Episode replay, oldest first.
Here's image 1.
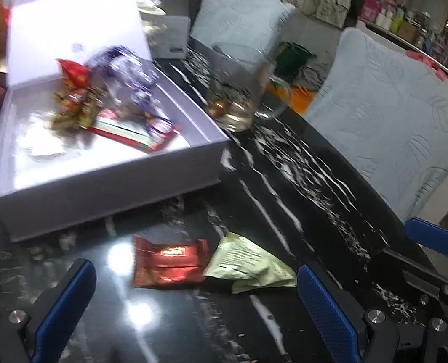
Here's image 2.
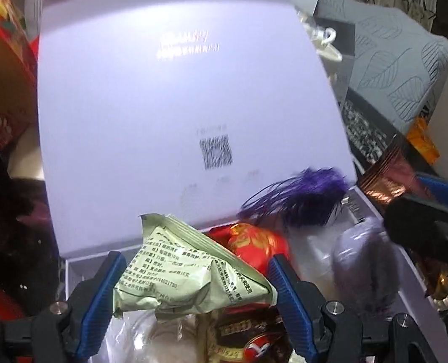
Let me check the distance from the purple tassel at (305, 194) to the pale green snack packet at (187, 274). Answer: 8.8 cm
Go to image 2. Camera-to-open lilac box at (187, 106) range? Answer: 16.2 cm
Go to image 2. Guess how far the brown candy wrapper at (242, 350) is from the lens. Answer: 11.2 cm
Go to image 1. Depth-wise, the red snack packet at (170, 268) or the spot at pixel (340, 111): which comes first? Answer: the red snack packet at (170, 268)
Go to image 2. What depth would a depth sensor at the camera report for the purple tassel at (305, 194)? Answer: 15.0 cm
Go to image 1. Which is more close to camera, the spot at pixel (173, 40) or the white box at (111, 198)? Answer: the white box at (111, 198)
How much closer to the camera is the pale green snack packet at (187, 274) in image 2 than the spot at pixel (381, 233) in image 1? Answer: 19.5 cm
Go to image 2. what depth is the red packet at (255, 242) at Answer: 12.7 cm
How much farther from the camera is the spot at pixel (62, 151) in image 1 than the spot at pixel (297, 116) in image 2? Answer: 7.7 cm
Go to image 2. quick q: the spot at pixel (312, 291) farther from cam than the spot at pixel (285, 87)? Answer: no
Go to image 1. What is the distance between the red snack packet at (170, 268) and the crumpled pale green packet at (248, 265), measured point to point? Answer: 6.0 cm
